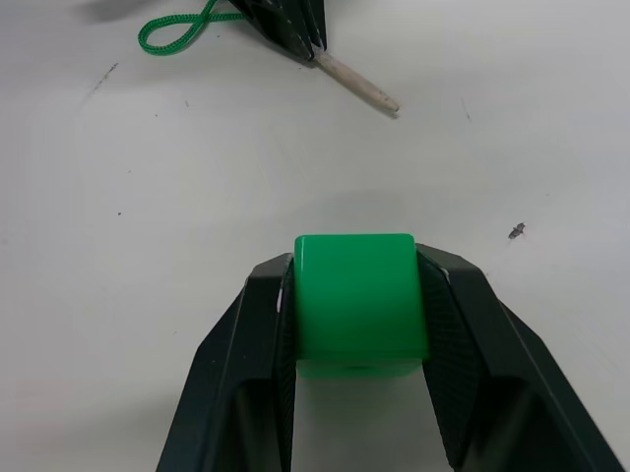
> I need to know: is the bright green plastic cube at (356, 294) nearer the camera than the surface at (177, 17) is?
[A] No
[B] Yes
[B] Yes
